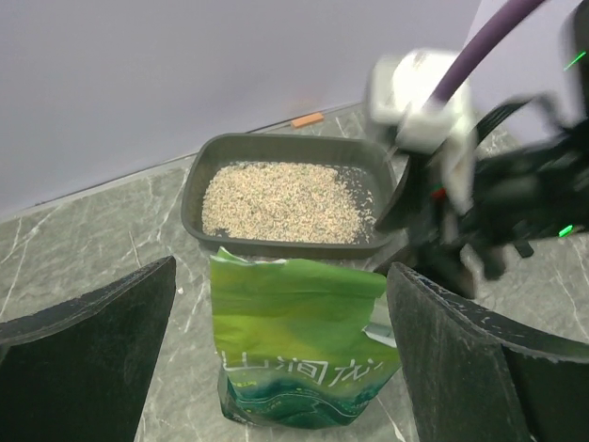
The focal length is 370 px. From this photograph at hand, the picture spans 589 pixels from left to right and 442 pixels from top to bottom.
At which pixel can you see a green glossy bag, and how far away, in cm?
(301, 339), 28.3 cm

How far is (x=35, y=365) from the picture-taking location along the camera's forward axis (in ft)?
0.227

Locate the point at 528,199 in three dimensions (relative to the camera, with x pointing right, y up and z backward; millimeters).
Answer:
(129, 12, -202)

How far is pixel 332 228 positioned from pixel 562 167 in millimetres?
455

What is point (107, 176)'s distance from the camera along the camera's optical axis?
2.401 ft

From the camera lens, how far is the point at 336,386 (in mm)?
329

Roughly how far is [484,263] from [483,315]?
0.157m

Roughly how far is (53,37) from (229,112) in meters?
0.321

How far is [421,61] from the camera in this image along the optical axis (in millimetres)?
191

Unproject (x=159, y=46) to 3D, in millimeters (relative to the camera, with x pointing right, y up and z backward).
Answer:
(-222, 287, -604)

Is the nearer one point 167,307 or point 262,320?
point 167,307

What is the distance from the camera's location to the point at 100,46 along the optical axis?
563mm

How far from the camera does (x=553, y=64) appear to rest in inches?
28.94

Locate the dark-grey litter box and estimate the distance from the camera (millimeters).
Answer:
(198, 184), 665 millimeters

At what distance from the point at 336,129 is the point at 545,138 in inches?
18.05

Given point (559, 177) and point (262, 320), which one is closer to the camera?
point (559, 177)

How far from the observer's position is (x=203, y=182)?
0.684 metres

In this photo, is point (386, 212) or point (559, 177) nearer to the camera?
point (559, 177)

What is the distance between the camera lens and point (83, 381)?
8.5cm
